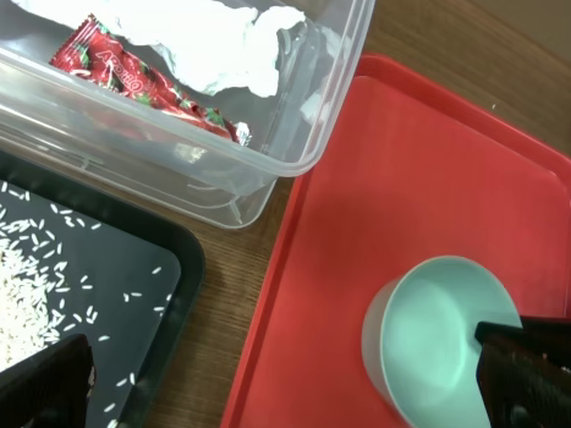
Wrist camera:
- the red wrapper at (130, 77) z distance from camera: 264 millimetres.
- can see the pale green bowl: Yes.
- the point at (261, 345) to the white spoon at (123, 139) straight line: Not visible.
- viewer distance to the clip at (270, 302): Clip not found.
